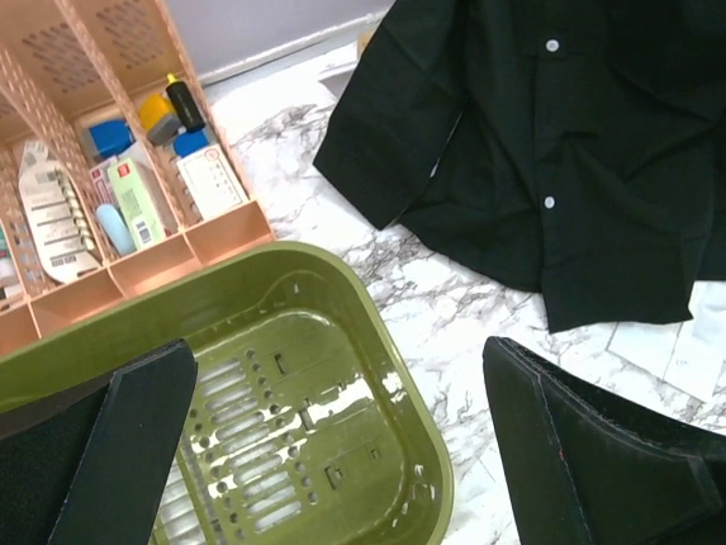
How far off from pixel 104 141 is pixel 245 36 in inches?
9.00

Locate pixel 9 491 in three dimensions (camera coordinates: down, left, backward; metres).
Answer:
(0.031, 0.050, -0.069)

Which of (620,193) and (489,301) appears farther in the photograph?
(489,301)

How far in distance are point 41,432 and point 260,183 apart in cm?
57.1

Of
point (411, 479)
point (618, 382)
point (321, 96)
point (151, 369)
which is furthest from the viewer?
point (321, 96)

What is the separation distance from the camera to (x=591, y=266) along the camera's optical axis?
540mm

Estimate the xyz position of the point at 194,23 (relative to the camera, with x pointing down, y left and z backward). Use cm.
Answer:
(-30.6, 20.8, -61.5)

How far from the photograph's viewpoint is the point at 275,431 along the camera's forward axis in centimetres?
50.6

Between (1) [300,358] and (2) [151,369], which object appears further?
(1) [300,358]

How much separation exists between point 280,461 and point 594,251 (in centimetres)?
39.8

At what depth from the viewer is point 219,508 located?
479 millimetres

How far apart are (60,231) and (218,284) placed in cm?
25.8

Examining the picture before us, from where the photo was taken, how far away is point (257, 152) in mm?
642

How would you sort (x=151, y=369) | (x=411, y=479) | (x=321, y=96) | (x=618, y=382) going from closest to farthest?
(x=151, y=369), (x=411, y=479), (x=618, y=382), (x=321, y=96)

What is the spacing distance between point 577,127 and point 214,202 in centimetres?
40.1

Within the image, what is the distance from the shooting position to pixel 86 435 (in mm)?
89

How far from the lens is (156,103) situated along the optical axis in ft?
2.048

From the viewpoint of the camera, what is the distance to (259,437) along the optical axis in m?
0.503

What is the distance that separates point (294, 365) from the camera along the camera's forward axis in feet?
1.729

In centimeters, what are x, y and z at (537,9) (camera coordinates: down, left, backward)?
(-25.5, -17.0, -48.6)

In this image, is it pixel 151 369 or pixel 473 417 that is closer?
pixel 151 369

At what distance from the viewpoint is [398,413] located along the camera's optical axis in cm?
47.8

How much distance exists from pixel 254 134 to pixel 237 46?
0.131m
